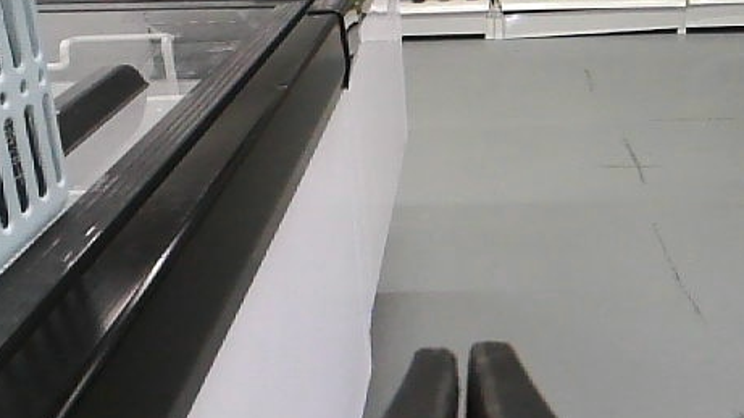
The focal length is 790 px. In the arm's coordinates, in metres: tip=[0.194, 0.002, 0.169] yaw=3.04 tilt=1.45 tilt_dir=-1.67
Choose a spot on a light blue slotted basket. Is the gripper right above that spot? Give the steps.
Light blue slotted basket: pixel (0, 89)
Going straight down, the gripper lands: below the picture
Error right in the picture ~ -0.194 m
Error up in the picture ~ 0.237 m
Picture right, in the arm's axes = (cos(yaw), sin(yaw)) = (cos(3.04), sin(3.04)) = (-0.995, 0.101)
Picture up, in the arm's axes = (-sin(yaw), cos(yaw)) = (-0.101, -0.995)
Move = error right * picture right + error up * picture up = -0.194 * (-0.995, 0.101) + 0.237 * (-0.101, -0.995) = (0.169, -0.255) m
New position = tip + move = (0.194, 0.002) + (0.169, -0.255) = (0.363, -0.253) m
Length of the move = sqrt(0.169**2 + (-0.255)**2) = 0.306 m
Lined up (within 0.02 m)? 0.306 >= 0.02, so no
